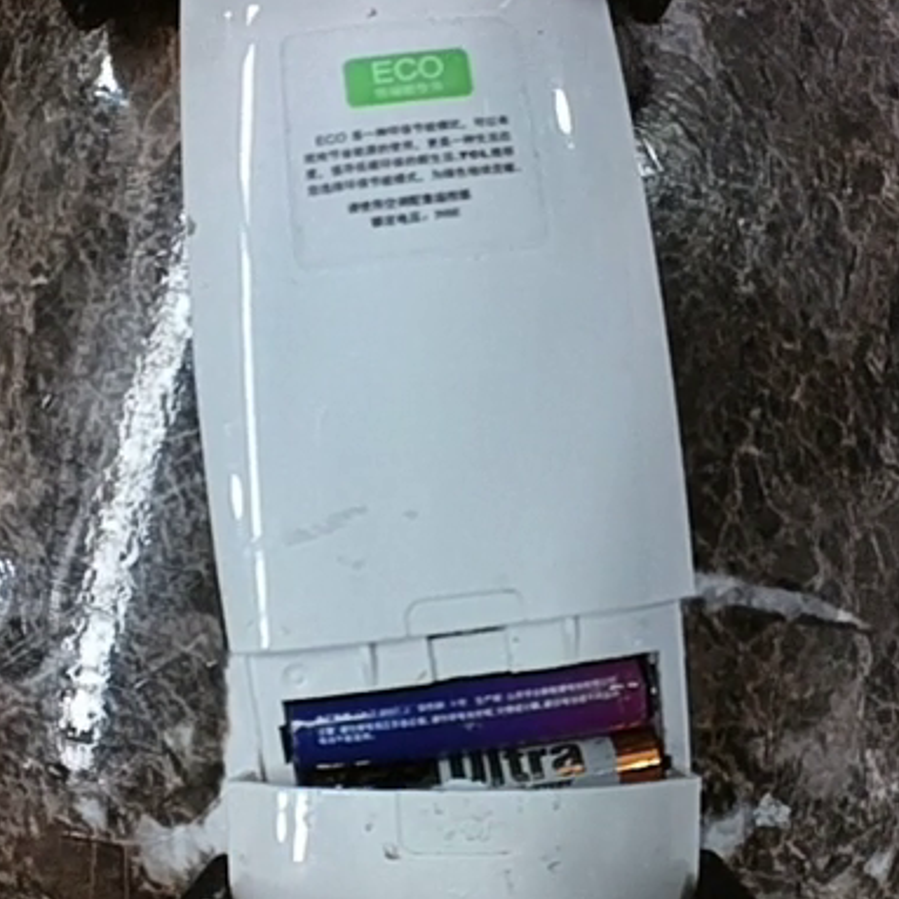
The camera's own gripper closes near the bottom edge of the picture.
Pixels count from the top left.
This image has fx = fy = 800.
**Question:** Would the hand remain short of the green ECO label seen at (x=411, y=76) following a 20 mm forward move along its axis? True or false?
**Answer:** true

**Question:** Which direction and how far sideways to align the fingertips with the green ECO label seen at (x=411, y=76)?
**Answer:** Should be 6 mm left.

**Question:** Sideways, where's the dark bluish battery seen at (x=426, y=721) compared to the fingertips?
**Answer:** 4 mm left to line up with the dark bluish battery seen at (x=426, y=721).

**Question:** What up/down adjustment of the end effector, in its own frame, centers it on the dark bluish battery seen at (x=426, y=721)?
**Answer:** Jog 26 mm up.

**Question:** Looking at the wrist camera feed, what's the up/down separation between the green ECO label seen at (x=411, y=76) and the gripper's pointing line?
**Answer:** You need 94 mm up.

